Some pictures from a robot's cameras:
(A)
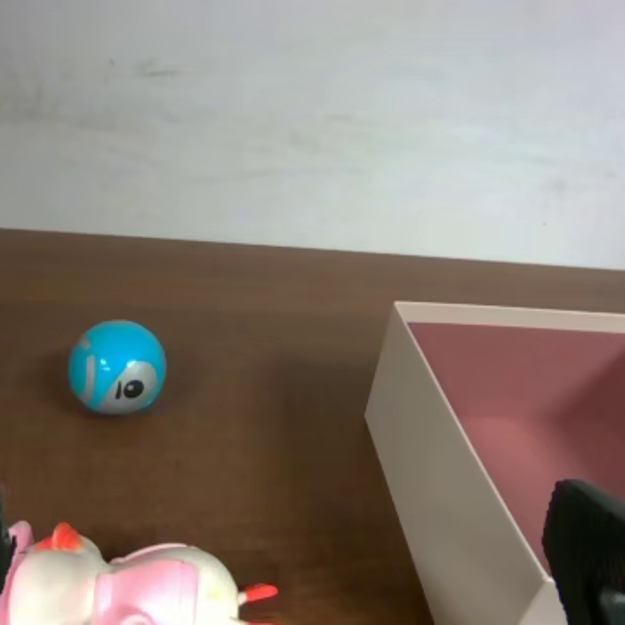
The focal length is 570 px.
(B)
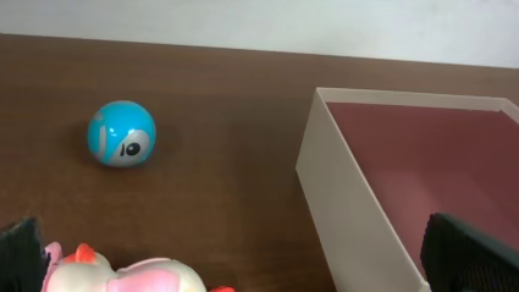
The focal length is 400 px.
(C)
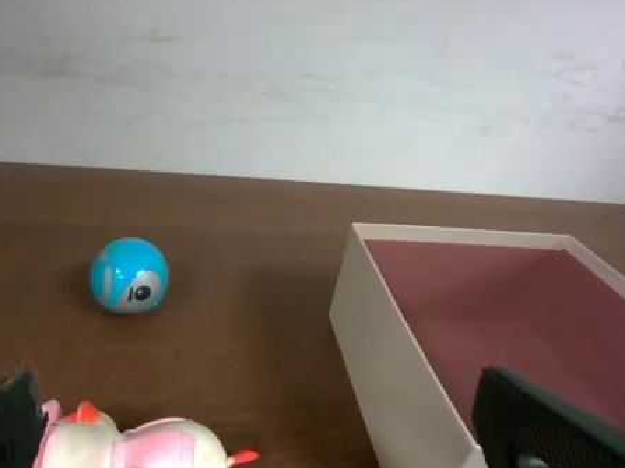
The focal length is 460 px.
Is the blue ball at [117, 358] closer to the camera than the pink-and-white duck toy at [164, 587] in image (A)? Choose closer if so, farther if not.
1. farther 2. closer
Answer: 1
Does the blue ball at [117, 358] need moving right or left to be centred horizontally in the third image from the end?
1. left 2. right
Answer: 2
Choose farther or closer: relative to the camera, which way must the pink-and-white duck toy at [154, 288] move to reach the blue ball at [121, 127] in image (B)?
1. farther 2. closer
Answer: 1
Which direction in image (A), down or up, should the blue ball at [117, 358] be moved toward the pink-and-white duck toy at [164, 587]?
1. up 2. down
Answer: 2
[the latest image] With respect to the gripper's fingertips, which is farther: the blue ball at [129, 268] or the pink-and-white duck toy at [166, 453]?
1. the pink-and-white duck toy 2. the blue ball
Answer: 2
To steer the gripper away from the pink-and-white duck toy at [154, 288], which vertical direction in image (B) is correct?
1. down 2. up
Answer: 2
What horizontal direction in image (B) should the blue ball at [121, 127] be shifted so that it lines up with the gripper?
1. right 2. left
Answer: 1
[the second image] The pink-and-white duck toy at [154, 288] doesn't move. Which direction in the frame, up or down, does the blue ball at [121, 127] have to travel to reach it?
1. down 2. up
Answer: 1
